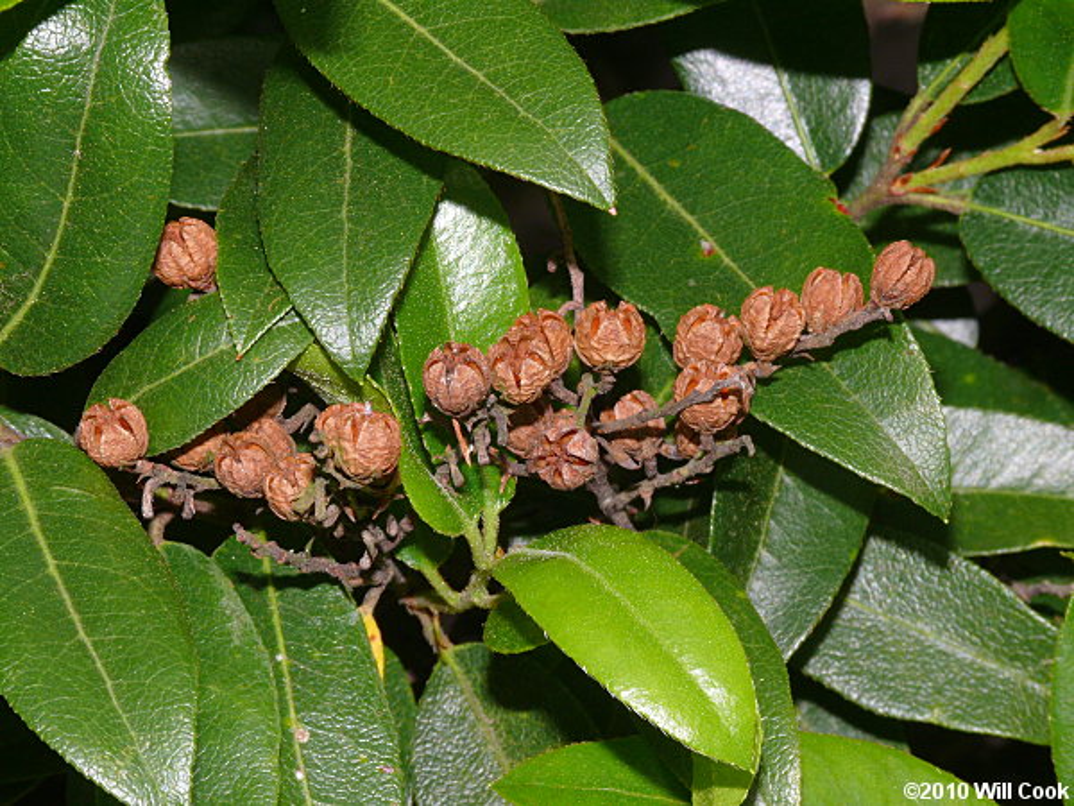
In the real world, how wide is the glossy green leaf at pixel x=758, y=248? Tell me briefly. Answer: About 18mm.
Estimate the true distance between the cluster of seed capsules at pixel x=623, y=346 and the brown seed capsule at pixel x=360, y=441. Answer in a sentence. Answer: It comes to 21mm.
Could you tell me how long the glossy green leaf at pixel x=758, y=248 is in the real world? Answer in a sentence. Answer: It's 44mm long.
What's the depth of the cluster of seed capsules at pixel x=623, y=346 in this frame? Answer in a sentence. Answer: It's roughly 150mm from the lens.
